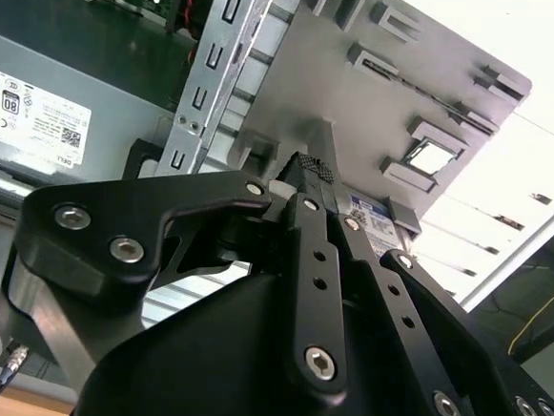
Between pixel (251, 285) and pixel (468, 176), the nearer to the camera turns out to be pixel (251, 285).
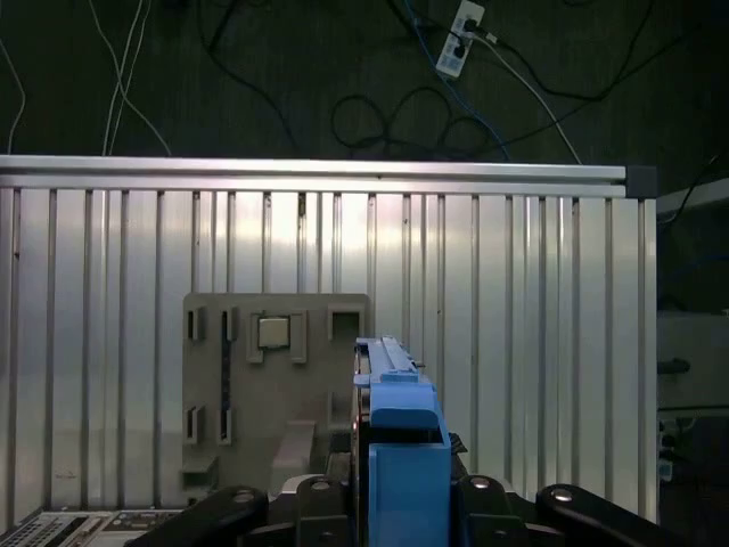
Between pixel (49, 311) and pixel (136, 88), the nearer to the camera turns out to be pixel (49, 311).
